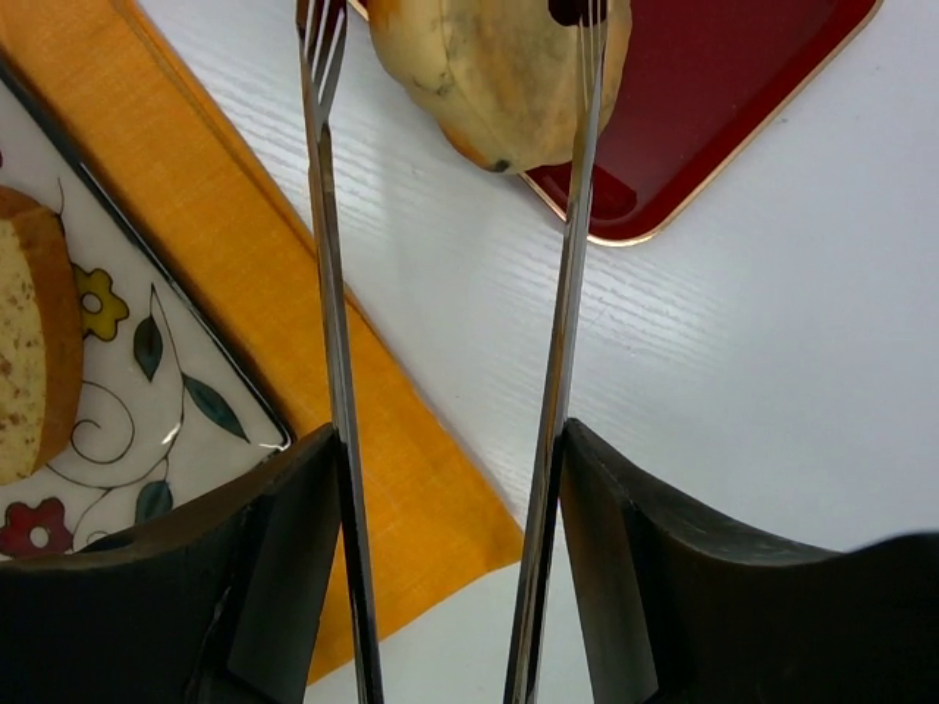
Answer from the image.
In this photo, the way the plate at x=173, y=421 must go, left or right, to reach the red tray at x=715, y=66 is right.
The sideways direction that takes the gripper toward the bread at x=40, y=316 is left.
In image terms, the vertical direction the red tray at x=715, y=66 must move to reach the plate at x=173, y=421 is down.
